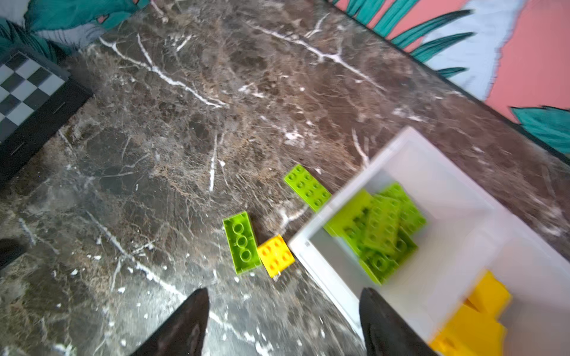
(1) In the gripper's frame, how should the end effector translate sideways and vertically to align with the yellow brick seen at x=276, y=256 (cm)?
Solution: left: 0.5 cm, then down: 7.8 cm
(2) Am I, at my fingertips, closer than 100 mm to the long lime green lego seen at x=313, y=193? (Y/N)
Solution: N
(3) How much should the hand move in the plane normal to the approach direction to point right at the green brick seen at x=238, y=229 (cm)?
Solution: left: 5.3 cm, then down: 7.2 cm
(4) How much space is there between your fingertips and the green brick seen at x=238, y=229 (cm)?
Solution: approximately 16.5 cm
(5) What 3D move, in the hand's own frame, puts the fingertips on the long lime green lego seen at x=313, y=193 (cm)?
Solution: right: 4.4 cm, then down: 4.4 cm, then forward: 17.2 cm
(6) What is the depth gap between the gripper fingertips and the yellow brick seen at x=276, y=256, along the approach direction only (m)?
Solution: approximately 0.102 m
